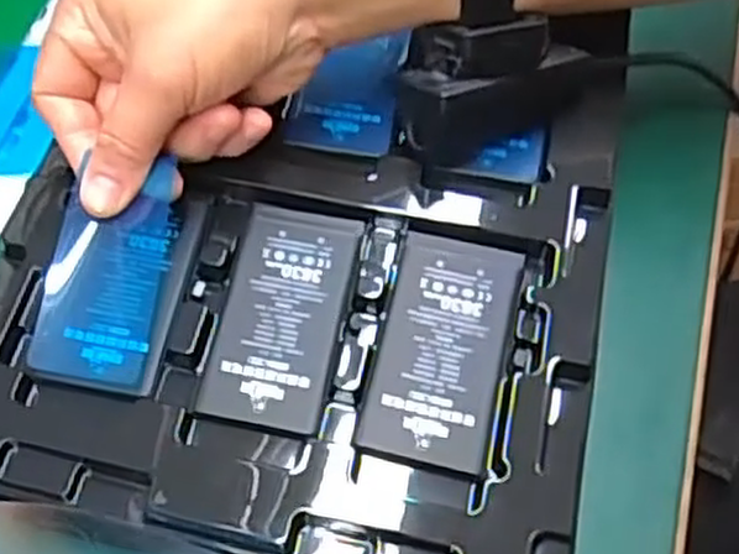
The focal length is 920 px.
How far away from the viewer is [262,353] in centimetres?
31.8

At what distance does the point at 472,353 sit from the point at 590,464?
79 millimetres

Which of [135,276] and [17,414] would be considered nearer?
[17,414]

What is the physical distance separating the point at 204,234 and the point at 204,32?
0.079 metres

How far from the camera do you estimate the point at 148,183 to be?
0.323 meters

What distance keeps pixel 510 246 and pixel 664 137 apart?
0.450ft

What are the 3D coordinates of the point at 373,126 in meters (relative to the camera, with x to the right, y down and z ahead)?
(0.001, -0.060, 0.373)

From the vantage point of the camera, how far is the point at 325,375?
0.316 m

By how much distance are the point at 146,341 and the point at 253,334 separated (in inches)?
1.51

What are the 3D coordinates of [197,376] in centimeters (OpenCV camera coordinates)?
(-6.0, 3.5, 31.4)

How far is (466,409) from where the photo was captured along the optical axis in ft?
1.023

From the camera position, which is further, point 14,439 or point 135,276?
point 135,276

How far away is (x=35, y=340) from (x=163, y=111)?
0.305ft

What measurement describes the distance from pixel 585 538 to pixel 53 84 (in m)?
0.257

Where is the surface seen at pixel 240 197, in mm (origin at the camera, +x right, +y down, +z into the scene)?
(-50, -31, 356)

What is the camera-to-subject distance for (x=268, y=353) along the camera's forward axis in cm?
31.8

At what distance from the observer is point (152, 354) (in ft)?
1.038

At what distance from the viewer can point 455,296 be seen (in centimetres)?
33.5

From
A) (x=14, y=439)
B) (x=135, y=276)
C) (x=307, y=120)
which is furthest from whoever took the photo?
(x=307, y=120)

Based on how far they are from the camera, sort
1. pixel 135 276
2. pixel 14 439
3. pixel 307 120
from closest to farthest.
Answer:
pixel 14 439 → pixel 135 276 → pixel 307 120

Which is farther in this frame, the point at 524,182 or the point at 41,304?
the point at 524,182

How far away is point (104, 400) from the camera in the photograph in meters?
0.309

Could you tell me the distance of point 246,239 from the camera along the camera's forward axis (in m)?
0.343
